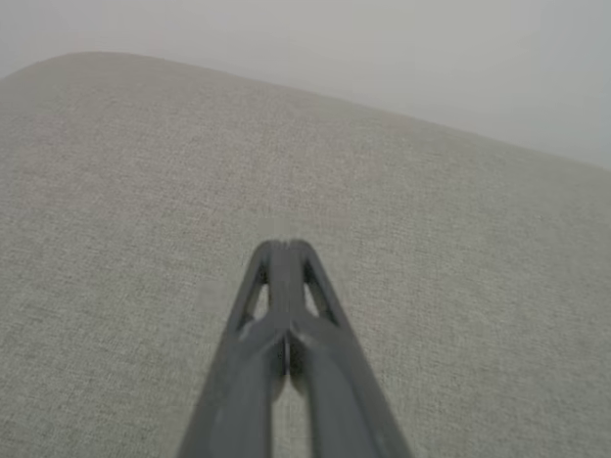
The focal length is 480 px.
What is the depth value of point <22, 216>?

25.3 centimeters.

From where this photo was taken, how far away is point <421, 47>?

45.0 centimeters.

How do point <503, 279> and point <247, 151> compare, which is closer to the camera?

Point <503, 279>.

Which is at a greater distance from the camera, point <557, 151> or point <165, 352>?

Point <557, 151>.

What's the camera depth reading for point <399, 23>?

44.0 centimeters.

